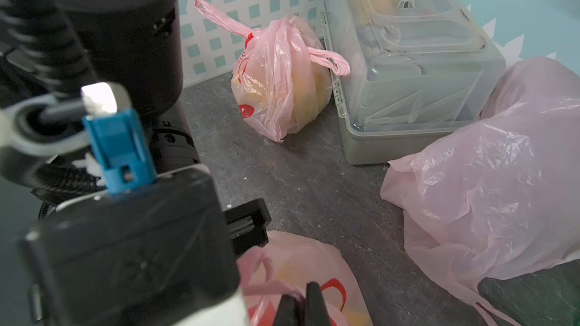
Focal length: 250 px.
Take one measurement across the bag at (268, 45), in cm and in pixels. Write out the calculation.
Physical size ≈ 18.2 cm
Opposite edges: (231, 82), (298, 16)
Apparent size = √((298 − 231)² + (82 − 16)²) = 94 px
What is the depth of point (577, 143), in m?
0.280
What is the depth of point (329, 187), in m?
0.487
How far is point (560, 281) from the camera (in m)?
0.396
